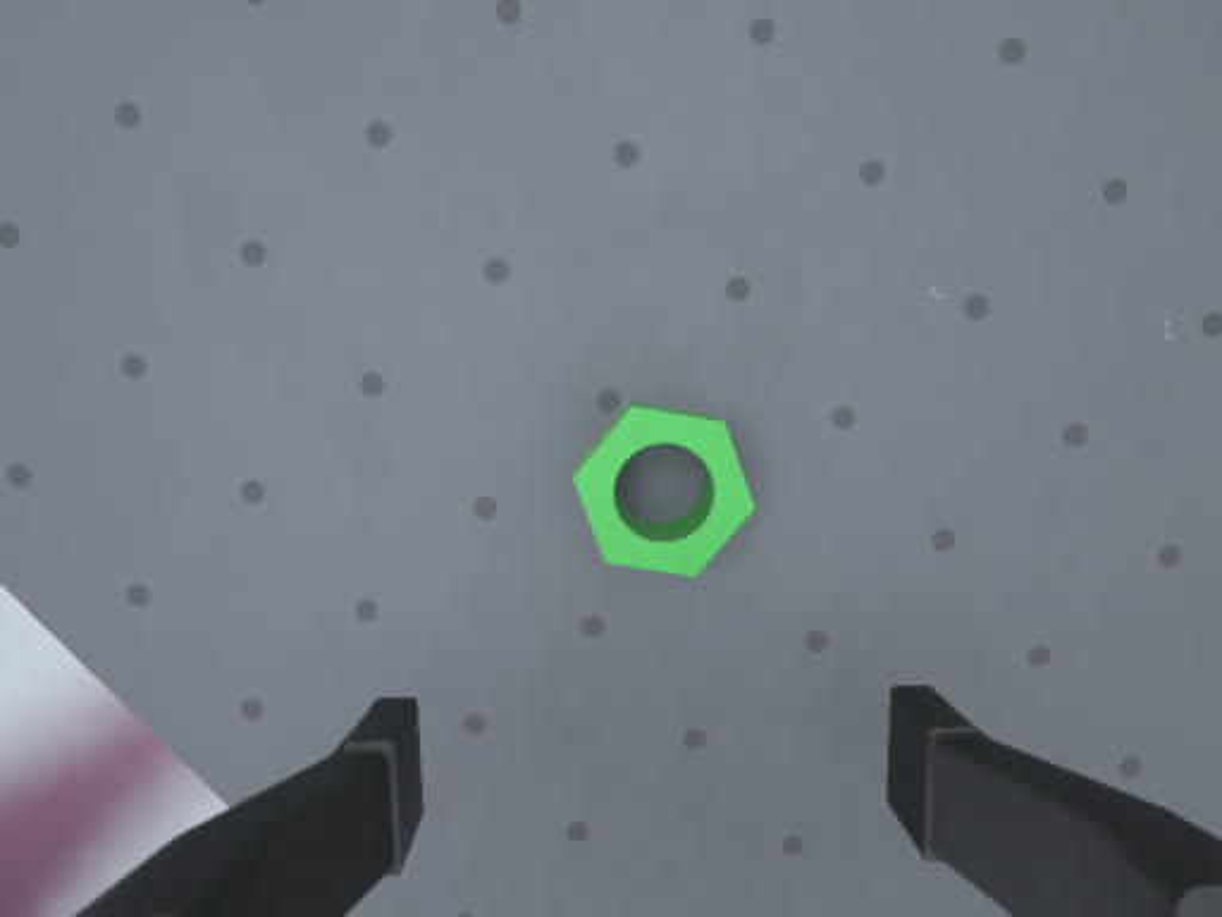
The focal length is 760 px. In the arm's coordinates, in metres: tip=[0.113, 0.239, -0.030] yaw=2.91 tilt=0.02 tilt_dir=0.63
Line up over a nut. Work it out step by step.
Nut: at (686, 531)
Spot straight below the gripper: (641, 626)
Offset right in the image: about 0.010 m
Offset up in the image: about 0.030 m
Image right, in the arm's axes = (cos(yaw), sin(yaw)) = (cos(2.91), sin(2.91)) = (-0.973, 0.230)
Image up, in the arm's axes = (-sin(yaw), cos(yaw)) = (-0.230, -0.973)
Move = offset right * image right + offset up * image up = 0.010 * (-0.973, 0.230) + 0.030 * (-0.230, -0.973) = (-0.017, -0.027) m
New position = tip + move = (0.113, 0.239) + (-0.017, -0.027) = (0.096, 0.212) m
Length of the move = sqrt((-0.017)^2 + (-0.027)^2) = 0.032 m
Already lined up (within 0.02 m)? 0.032 >= 0.02, so no
